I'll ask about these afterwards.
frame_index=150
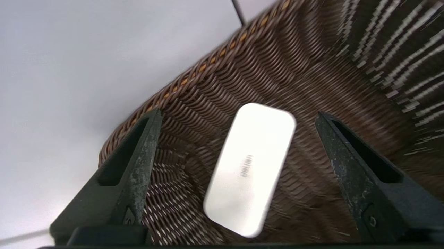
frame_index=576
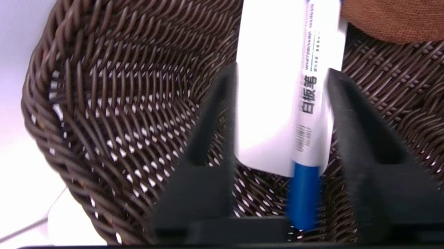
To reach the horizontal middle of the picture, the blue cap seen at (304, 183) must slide left.
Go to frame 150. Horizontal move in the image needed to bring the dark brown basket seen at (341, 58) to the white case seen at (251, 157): left.
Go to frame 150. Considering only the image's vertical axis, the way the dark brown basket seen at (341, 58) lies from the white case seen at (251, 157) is up.
